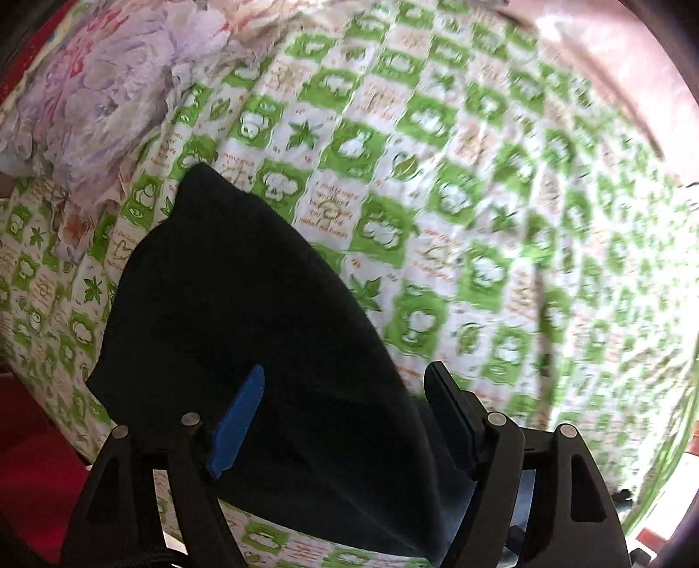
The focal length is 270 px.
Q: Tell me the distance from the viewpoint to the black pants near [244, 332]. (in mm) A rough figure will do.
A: 152 millimeters.
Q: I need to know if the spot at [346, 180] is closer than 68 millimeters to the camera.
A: No.
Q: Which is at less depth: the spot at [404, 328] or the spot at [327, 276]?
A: The spot at [327, 276].
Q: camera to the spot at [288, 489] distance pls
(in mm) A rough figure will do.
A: 148 millimeters.
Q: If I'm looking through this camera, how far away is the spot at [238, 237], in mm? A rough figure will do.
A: 156 millimeters.
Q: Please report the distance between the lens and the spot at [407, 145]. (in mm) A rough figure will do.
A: 166 millimeters.
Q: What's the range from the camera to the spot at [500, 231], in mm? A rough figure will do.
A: 168 millimeters.
